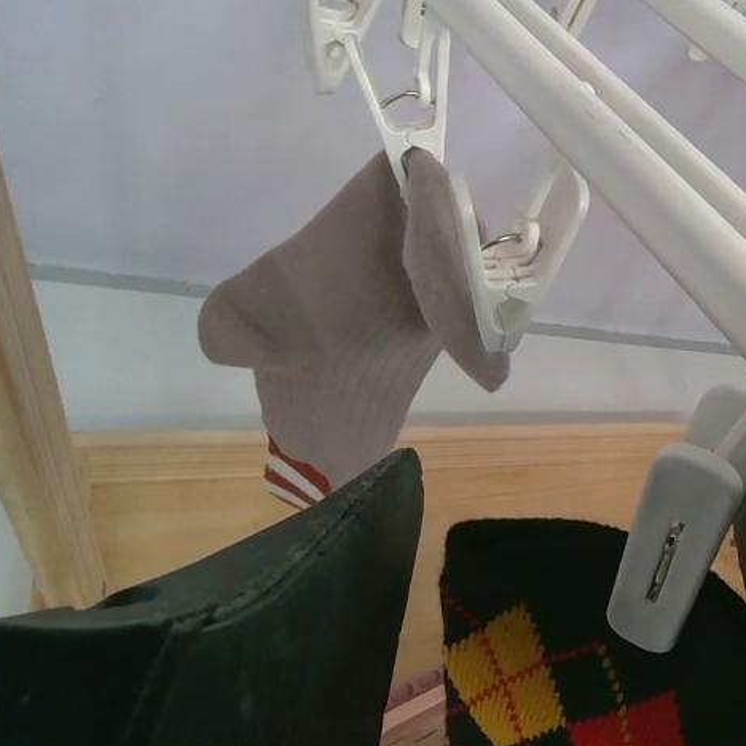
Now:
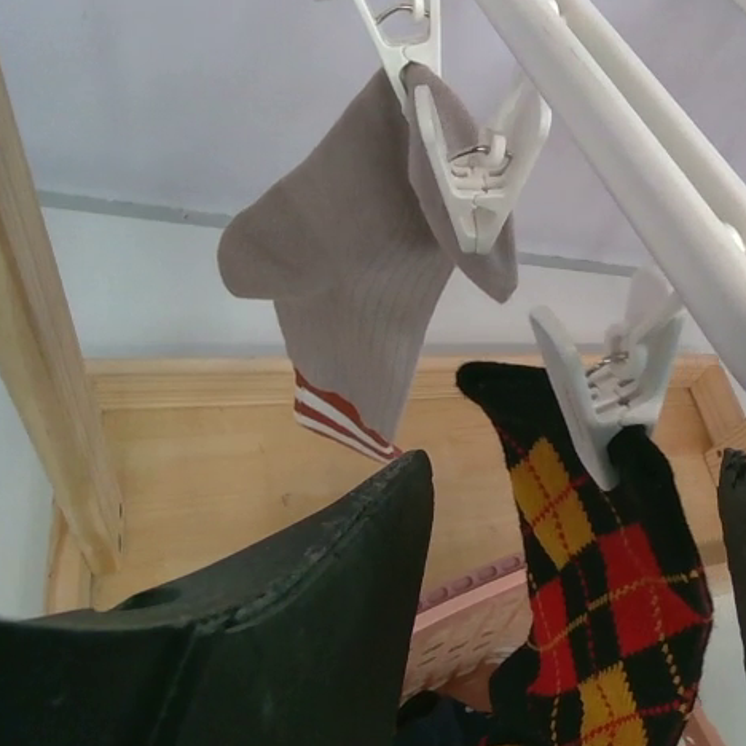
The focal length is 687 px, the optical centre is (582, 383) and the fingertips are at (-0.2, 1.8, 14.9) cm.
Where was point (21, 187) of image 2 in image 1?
[11, 263]
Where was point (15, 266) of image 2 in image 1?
out of view
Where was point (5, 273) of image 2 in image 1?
out of view
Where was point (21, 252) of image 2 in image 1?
[5, 327]
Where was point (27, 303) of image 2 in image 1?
[10, 377]
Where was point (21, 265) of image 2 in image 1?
[5, 339]
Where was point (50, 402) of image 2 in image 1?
[30, 479]
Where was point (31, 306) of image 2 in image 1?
[13, 380]
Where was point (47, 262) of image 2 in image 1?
[35, 337]
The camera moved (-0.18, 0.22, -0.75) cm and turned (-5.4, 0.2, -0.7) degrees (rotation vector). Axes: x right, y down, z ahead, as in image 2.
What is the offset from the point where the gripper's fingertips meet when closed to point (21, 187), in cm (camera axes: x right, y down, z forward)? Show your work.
Match in image 1: (11, 263)
Lens distortion: small
Corrected for the turn = (11, 263) rotated by (5.4, -0.2, 0.7) degrees = (-4, 187)
Parallax in x = -4 − 21 = -25 px
Pixels from centre = -4 − 582 = -586 px
Depth = (focal length × move right − pixels from centre × move ahead) ÷ parallax = (687 × (-0.18) − (-586) × (-0.75)) ÷ (-25) = (-123.66 − 439.5) ÷ (-25) = -563.16 ÷ (-25) = 22.5 cm
Right of the camera ≈ -18.6 cm
Down from the camera ≈ -6.5 cm
Offset = (right, down, depth) − fingertips = (-18.6, -6.5, 22.5) − (-0.2, 1.8, 14.9) = (-18.4, -8.3, 7.6) cm
Between the fingers? no
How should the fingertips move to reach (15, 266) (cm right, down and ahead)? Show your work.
Match in image 1: out of view, so can't triangulate
Estimated depth ≈ 21.3 cm
Right of the camera ≈ -17.8 cm
Down from the camera ≈ -3.7 cm
Offset = (right, down, depth) − fingertips = (-17.8, -3.7, 21.3) − (-0.2, 1.8, 14.9) = (-17.6, -5.5, 6.4) cm
Between the fingers? no
